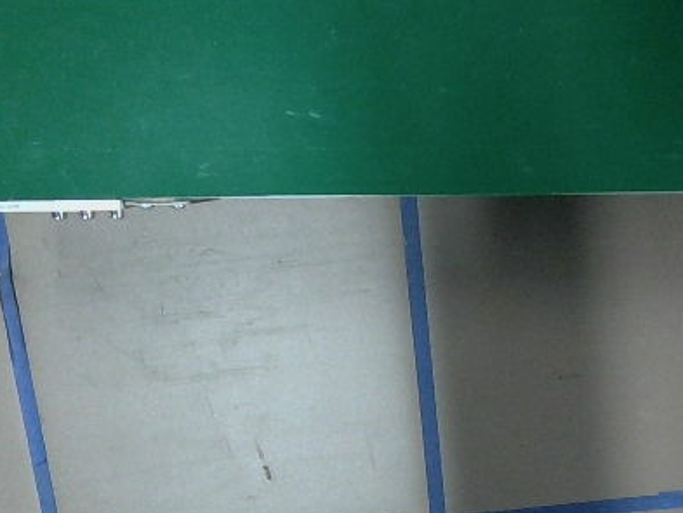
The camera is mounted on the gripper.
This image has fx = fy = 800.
the point at (289, 181) z distance from camera (cm): 40
the point at (289, 181) distance from the point at (160, 463) (cm): 21
the point at (576, 28) vs the point at (160, 463) nearer camera: point at (576, 28)
the point at (536, 395) distance from lens (cm): 48
